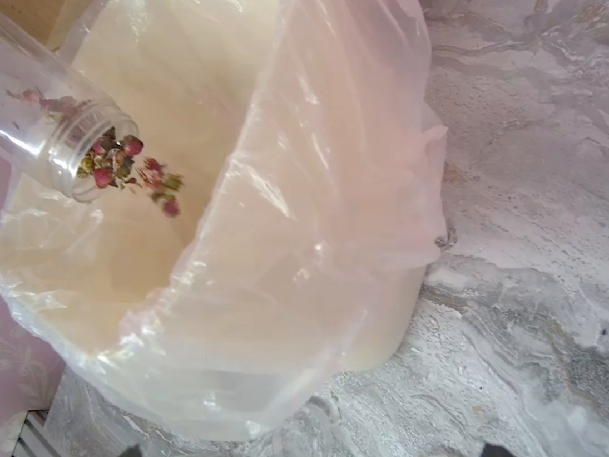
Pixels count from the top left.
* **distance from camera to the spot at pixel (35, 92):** 0.203 meters.
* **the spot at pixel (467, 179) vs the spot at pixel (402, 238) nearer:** The spot at pixel (402, 238).
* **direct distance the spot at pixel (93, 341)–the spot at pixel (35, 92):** 0.134 meters.
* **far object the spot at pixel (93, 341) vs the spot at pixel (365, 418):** The spot at pixel (365, 418).
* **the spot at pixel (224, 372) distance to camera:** 0.147 meters.
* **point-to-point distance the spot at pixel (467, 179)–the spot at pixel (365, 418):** 0.234 meters.
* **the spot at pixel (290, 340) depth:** 0.153 meters.
